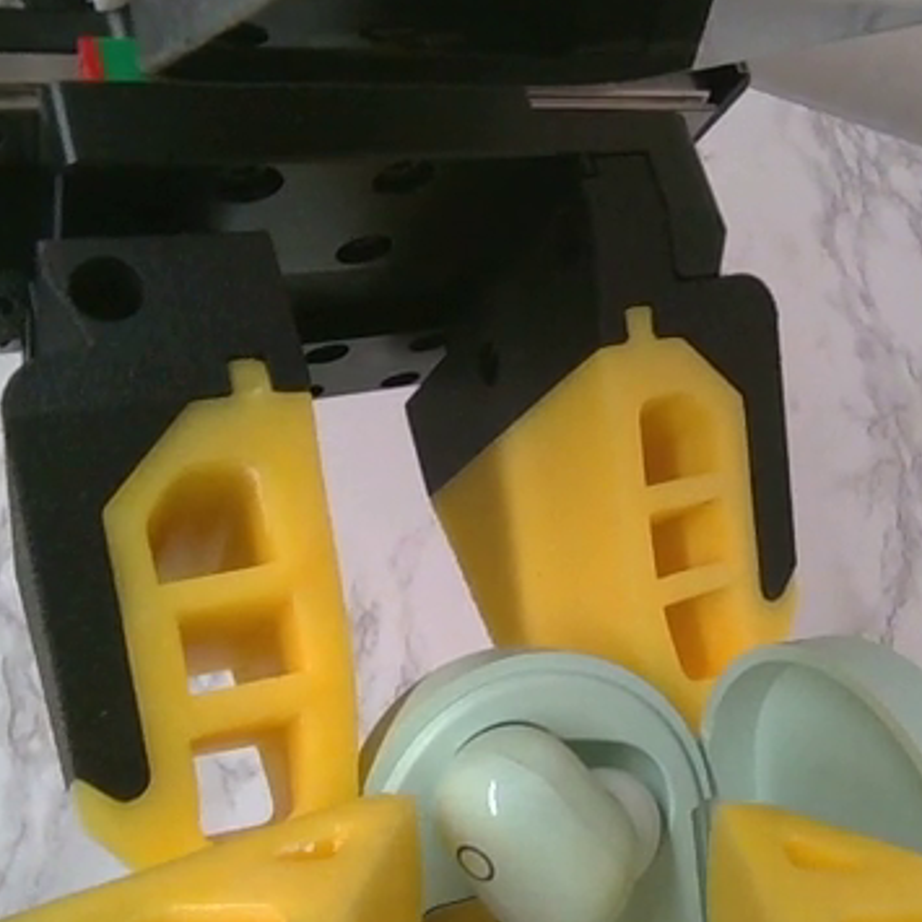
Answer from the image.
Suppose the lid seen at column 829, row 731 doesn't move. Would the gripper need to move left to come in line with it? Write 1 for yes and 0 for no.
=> 0
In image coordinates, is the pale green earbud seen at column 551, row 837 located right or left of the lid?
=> left
